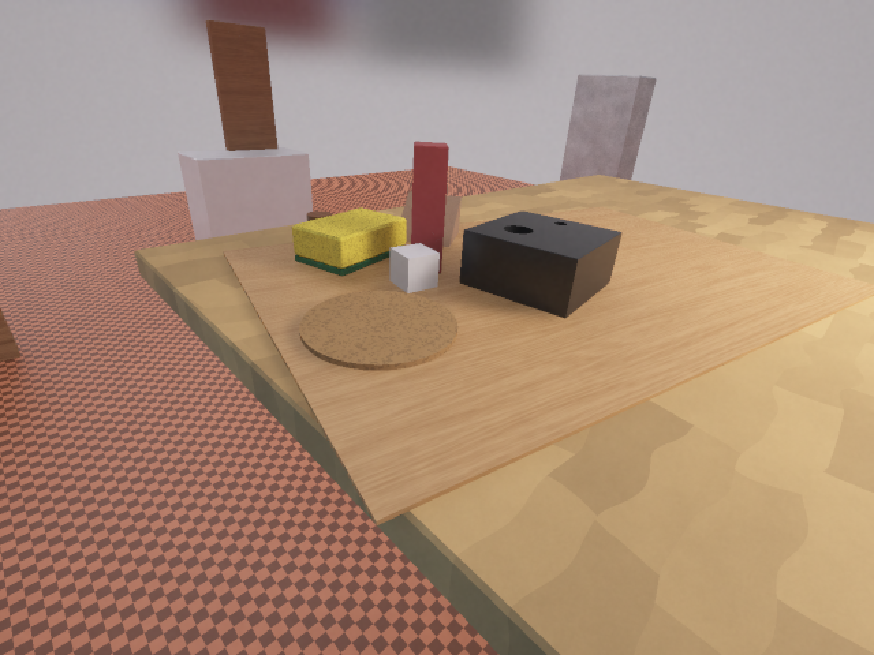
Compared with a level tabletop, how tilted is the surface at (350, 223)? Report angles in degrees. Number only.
0
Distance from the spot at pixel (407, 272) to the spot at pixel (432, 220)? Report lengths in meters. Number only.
0.06
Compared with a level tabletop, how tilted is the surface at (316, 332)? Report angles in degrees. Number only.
0
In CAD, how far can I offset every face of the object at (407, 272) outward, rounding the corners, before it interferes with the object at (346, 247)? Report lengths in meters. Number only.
0.04
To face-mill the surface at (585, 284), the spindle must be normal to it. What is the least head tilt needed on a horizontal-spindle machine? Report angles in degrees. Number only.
0
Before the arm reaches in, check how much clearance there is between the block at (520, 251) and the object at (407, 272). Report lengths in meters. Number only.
0.02
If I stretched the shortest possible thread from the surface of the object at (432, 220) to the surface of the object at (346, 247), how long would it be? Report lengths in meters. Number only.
0.02
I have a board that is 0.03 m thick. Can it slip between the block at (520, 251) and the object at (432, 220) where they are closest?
no
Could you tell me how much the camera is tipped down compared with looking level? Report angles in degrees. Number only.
28
